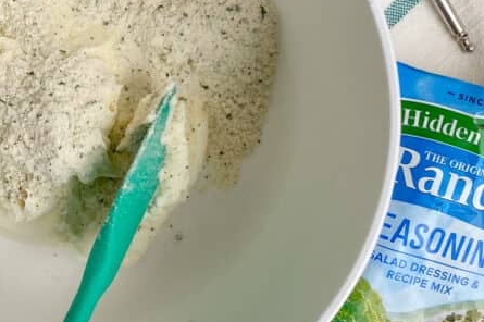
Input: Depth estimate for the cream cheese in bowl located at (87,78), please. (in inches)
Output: 18.8 in
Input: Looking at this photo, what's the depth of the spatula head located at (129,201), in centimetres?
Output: 46.1 cm
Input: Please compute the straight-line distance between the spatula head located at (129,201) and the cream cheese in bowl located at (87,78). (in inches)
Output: 1.9 in
